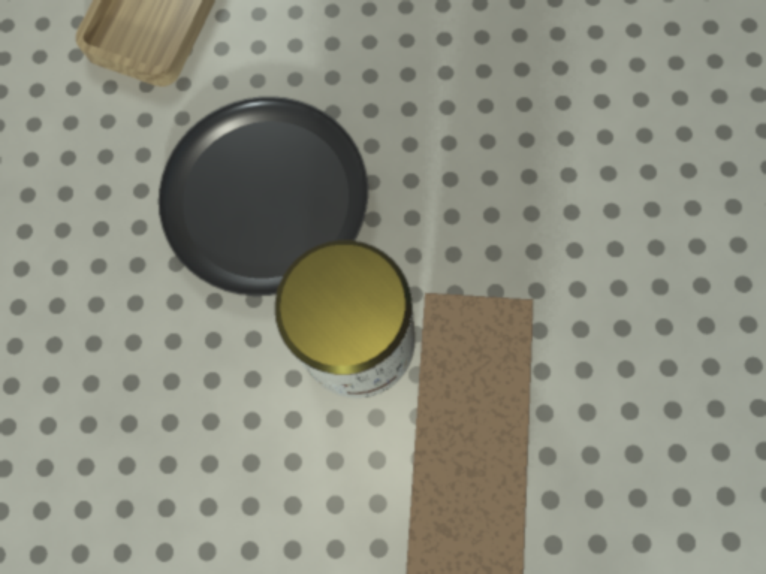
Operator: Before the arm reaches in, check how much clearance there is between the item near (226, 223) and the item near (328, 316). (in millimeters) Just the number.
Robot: 10
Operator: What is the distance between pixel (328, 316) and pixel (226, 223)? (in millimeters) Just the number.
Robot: 161
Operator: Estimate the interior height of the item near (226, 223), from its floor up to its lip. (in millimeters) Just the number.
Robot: 10
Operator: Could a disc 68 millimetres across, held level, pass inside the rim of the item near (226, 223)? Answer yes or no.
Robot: Yes.
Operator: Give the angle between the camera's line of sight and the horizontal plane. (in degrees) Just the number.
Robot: 75
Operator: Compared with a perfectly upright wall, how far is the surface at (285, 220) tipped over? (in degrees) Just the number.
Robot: 90
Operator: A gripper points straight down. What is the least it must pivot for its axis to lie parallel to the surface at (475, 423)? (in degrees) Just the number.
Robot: 90
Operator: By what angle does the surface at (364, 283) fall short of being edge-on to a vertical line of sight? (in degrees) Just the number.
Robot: 90
